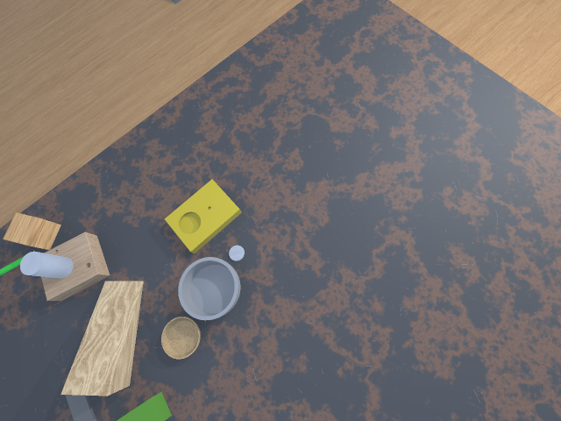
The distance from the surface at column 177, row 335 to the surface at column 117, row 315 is 0.088 m.
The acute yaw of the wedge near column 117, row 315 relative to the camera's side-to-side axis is 90 deg.
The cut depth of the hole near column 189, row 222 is 0.007 m.
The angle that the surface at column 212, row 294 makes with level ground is 0 deg.
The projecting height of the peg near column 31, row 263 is 0.053 m.
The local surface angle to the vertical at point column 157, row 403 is 1 deg.
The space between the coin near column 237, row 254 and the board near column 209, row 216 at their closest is 0.032 m.
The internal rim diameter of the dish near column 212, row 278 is 0.073 m.
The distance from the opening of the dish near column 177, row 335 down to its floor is 0.010 m.
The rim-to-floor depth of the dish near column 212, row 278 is 0.026 m.
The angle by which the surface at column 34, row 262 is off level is 0 deg.
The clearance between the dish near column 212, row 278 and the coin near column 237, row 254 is 0.009 m.
